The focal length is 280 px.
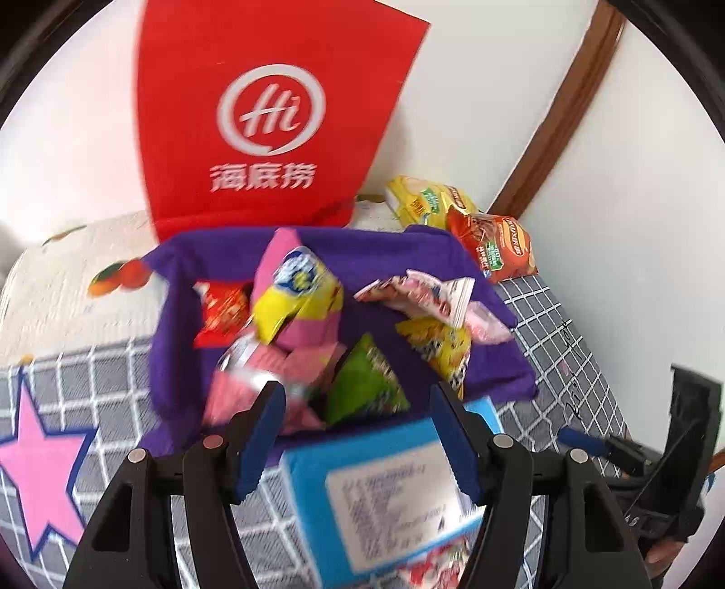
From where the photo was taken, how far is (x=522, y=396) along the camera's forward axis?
0.266 meters

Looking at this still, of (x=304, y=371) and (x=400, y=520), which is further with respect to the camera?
(x=304, y=371)

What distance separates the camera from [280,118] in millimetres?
176

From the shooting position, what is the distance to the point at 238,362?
6.34 inches

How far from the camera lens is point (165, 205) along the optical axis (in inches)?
7.80

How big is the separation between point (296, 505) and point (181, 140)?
0.262 m

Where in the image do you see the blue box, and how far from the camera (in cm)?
(385, 494), 13.1 cm

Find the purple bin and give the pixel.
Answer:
(321, 251)

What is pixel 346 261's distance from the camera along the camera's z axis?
0.302 metres

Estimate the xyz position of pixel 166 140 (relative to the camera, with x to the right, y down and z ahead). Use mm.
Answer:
(-149, -136, 147)

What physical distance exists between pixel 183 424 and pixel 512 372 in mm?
297

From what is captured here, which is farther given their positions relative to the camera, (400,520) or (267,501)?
(267,501)

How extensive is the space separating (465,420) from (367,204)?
386 millimetres

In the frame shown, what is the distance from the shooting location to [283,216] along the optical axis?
26.9 cm

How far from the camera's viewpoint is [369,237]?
0.305 m

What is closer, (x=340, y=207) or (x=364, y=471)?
(x=364, y=471)

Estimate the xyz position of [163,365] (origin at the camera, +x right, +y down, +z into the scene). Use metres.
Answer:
(-0.133, 0.035, 0.154)

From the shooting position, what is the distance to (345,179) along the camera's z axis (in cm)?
25.9

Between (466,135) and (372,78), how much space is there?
0.321m
